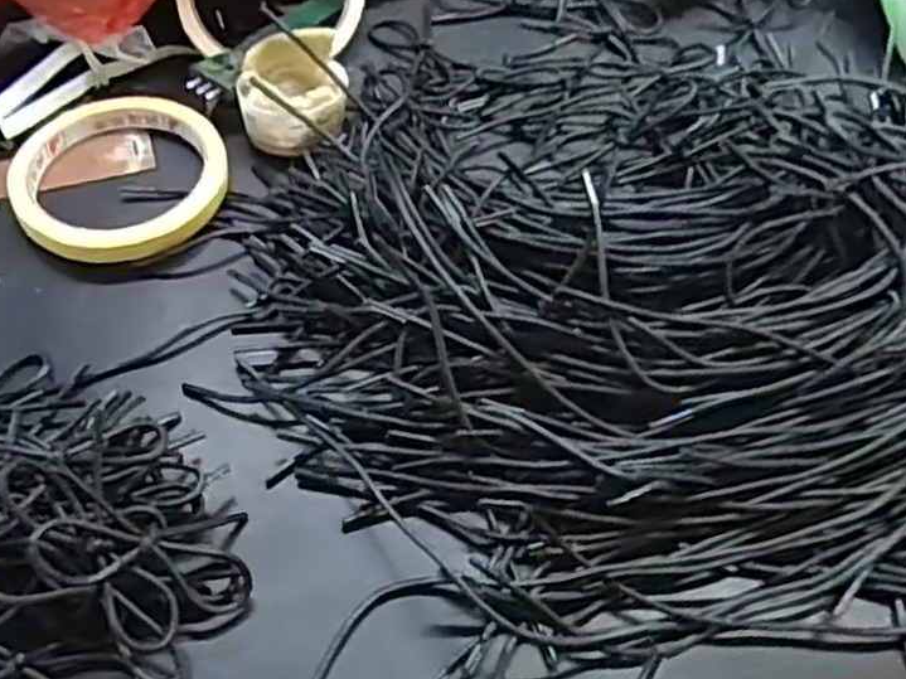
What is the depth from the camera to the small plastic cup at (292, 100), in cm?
41.2
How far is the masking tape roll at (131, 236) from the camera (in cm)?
40.0
